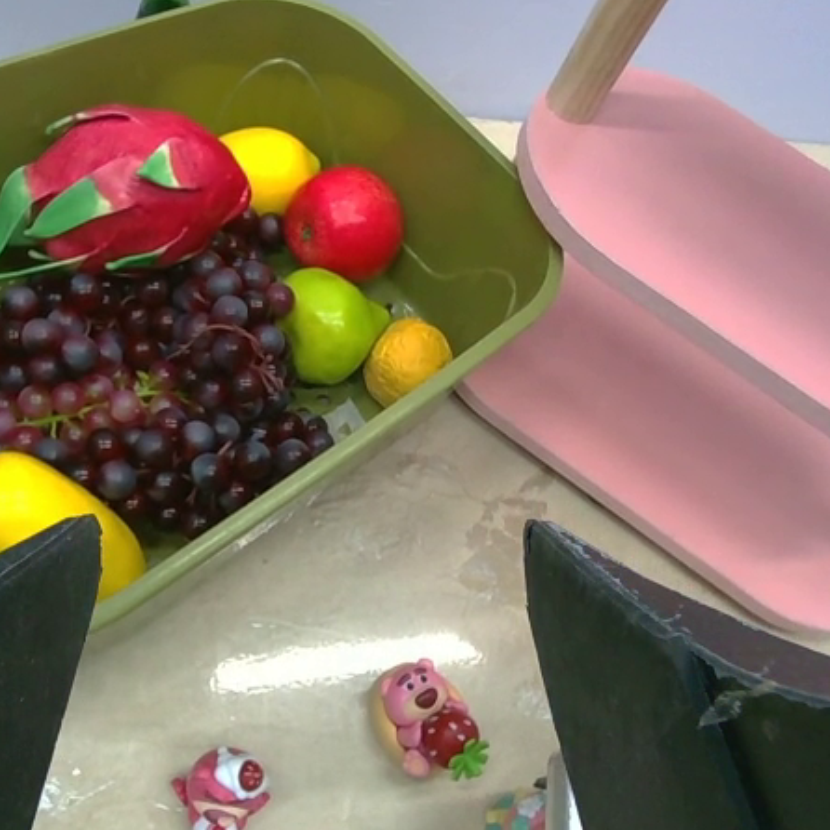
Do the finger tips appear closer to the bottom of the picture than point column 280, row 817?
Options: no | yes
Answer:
no
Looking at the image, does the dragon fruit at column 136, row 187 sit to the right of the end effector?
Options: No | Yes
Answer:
No
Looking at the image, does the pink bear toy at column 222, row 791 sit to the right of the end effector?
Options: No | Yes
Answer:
No
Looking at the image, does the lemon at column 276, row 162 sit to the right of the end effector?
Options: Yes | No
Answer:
No
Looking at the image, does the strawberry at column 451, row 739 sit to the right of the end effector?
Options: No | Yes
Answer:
Yes
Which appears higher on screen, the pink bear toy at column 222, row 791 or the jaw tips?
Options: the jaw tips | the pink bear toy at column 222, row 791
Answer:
the jaw tips
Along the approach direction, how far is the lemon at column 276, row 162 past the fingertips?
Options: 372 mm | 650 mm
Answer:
372 mm
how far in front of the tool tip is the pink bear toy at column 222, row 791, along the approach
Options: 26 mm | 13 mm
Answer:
13 mm
